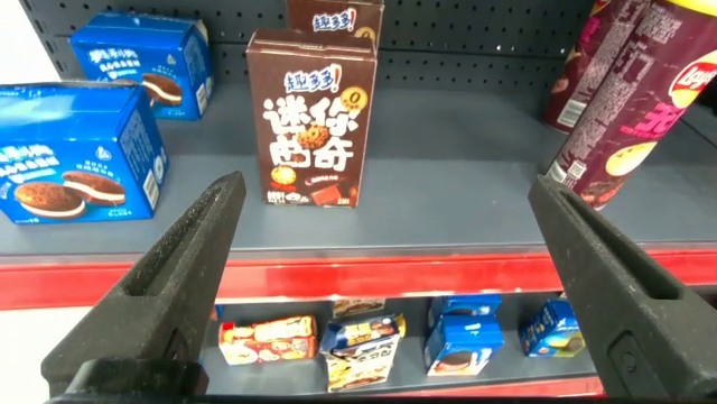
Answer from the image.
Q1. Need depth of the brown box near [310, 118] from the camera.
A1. About 28.4 centimeters

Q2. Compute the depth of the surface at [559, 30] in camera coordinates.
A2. About 50.0 centimeters

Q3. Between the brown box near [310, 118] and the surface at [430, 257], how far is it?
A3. About 16.2 centimeters

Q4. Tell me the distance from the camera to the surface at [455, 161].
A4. About 42.8 centimeters

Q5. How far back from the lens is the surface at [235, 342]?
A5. About 58.2 centimeters

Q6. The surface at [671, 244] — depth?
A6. About 38.0 centimeters

